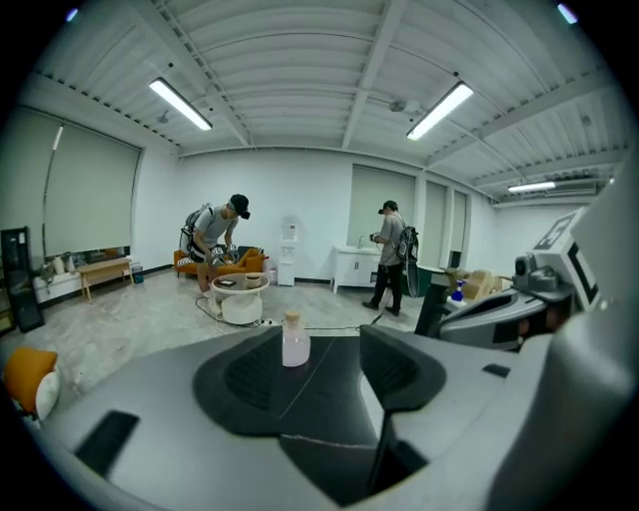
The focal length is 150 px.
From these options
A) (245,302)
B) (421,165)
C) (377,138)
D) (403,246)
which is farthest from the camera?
(421,165)

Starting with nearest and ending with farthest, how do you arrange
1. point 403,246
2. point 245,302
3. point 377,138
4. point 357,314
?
point 245,302
point 403,246
point 357,314
point 377,138

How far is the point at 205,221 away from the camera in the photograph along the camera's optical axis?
1.23 m

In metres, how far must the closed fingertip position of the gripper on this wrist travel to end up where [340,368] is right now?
0.21

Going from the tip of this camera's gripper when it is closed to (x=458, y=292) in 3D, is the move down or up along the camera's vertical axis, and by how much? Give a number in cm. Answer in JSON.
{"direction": "down", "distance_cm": 4.6}

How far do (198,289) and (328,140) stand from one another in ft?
11.13

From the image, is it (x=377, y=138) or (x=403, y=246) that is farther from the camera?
(x=377, y=138)

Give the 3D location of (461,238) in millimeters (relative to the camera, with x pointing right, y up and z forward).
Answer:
(3750, 441, 3180)

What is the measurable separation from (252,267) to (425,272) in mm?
2994

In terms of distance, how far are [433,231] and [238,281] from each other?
3.96 m

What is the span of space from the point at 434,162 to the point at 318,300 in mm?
3373

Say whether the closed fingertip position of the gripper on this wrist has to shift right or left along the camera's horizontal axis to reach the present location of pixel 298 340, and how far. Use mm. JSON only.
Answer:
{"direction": "left", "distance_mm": 49}

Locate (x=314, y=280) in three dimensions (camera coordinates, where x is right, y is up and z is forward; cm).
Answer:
(-14.7, -52.3, 293.7)

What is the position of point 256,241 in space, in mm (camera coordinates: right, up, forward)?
(-1251, 258, 2754)

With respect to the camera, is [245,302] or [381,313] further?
[381,313]

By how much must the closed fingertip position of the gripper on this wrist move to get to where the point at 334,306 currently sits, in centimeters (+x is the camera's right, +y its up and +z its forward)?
(18.0, -68.0, 192.8)

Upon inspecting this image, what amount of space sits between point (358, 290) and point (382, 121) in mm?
2867

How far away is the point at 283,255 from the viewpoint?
8.390 feet

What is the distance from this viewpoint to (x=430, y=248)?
3135mm

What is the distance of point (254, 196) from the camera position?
2.64 m

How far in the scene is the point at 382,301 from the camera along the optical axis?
2.26 meters

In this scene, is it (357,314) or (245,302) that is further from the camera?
(357,314)

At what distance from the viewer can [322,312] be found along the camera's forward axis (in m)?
1.85

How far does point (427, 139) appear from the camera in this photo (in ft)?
6.18

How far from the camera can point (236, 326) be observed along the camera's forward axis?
1.32 meters

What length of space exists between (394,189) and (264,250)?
9.688 feet

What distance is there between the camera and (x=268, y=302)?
6.388ft
